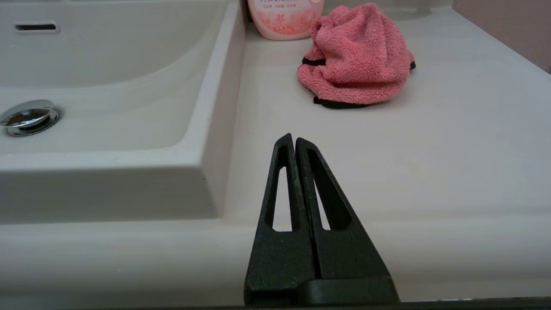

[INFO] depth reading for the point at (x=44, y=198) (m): 0.190
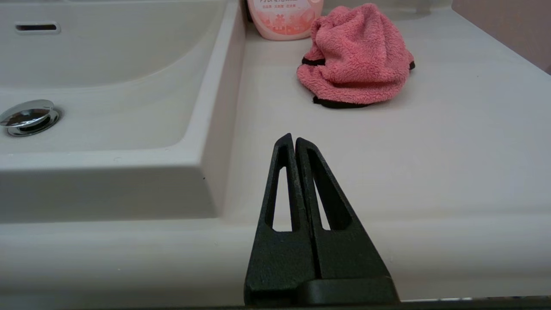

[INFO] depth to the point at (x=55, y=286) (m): 0.187
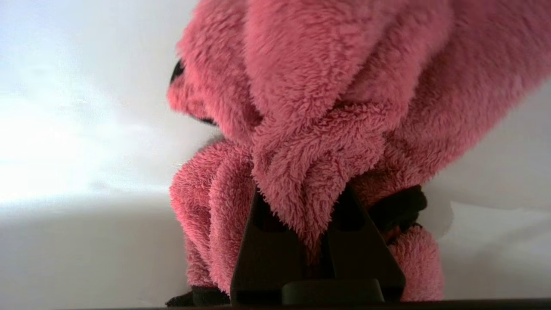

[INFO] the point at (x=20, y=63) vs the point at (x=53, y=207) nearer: point at (x=20, y=63)
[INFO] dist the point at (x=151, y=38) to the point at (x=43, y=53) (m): 0.055
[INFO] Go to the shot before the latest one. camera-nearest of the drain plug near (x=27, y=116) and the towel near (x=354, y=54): towel
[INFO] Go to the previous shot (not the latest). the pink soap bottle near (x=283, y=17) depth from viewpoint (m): 0.395
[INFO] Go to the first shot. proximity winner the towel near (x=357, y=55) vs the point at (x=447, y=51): towel near (x=357, y=55)
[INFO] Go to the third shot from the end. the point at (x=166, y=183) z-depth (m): 0.185
